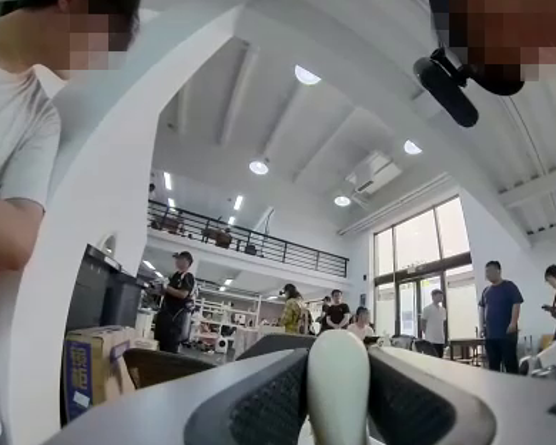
- more remote of the surface at x=512, y=126 and the soap at x=341, y=431: The surface at x=512, y=126
- lens-to-surface at x=342, y=150 distance: 5.71 m
- the surface at x=374, y=183 camera range: 5.84 m
- the surface at x=368, y=273 distance to camera: 6.29 m
- farther of the surface at x=134, y=250 and the surface at x=348, y=290: The surface at x=348, y=290
